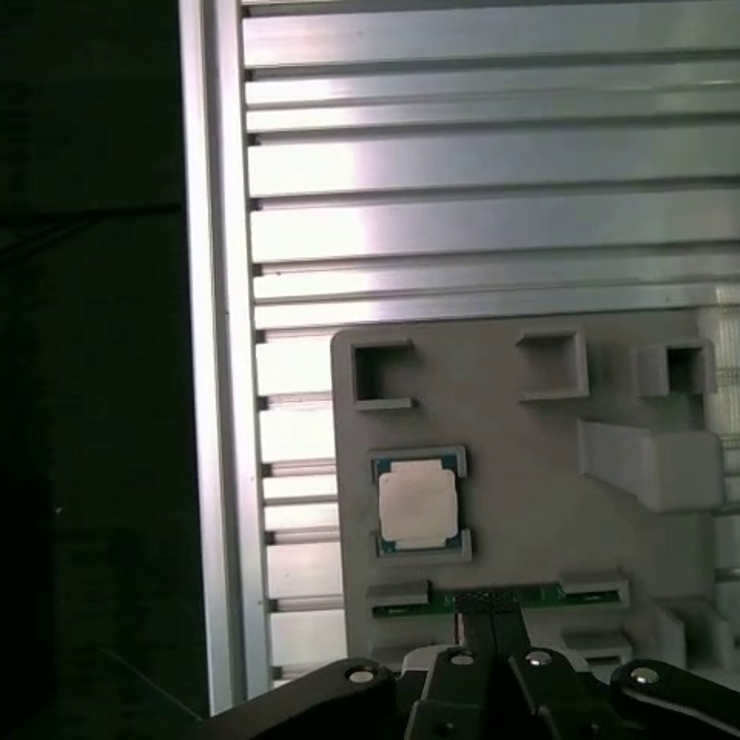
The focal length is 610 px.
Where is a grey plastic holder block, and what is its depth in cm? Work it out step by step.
Location: (671, 470)
Endpoints: (647, 508), (654, 431)
Span in the image = √((654 − 647)² + (508 − 431)²) = 77 px
Physical span ≈ 2.9 cm
Depth = focal length × physical span / span in the image = 610 × 2.9 / 77 = 23.0 cm
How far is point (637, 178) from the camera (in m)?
0.372
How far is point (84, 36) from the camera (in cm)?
120.8
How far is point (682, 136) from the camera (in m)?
0.374
